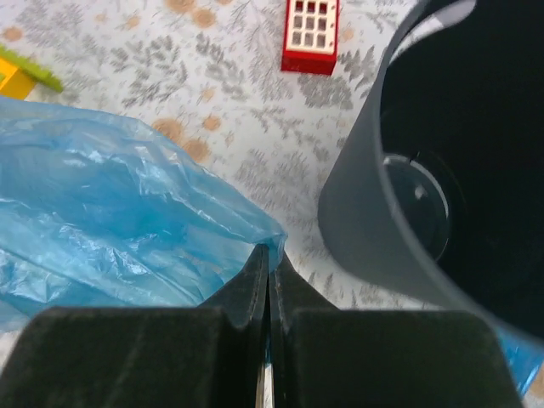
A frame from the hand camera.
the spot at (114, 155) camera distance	0.182 m
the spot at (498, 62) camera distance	0.226 m
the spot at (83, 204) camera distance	0.182 m
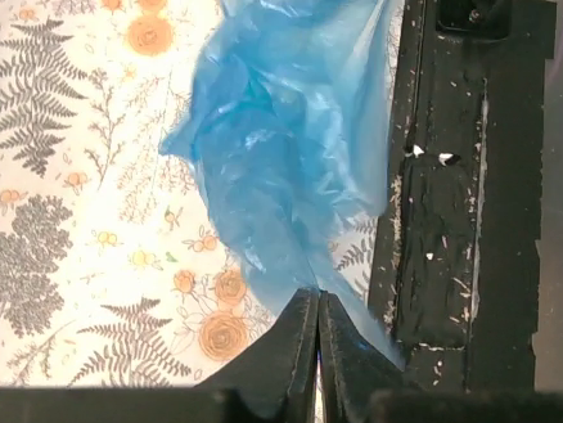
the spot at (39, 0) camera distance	0.513 m
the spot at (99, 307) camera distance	0.427 m
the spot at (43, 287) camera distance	0.435 m
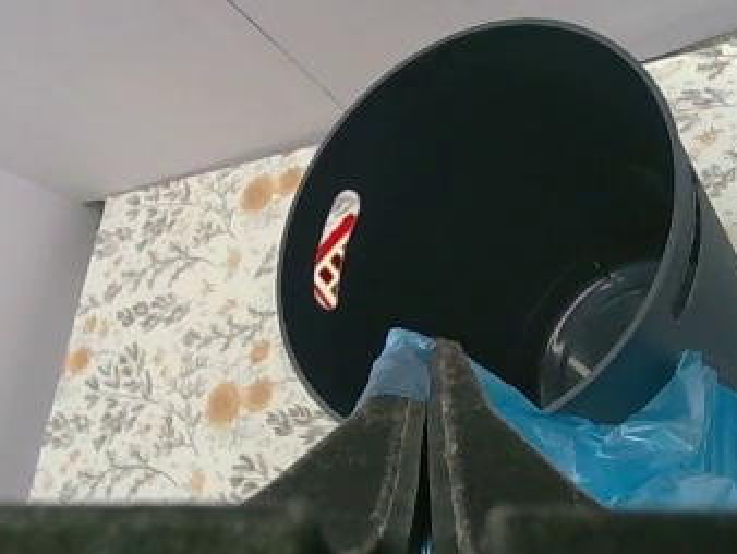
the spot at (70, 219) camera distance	1.006 m
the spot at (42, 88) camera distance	0.788 m
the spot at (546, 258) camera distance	0.538 m
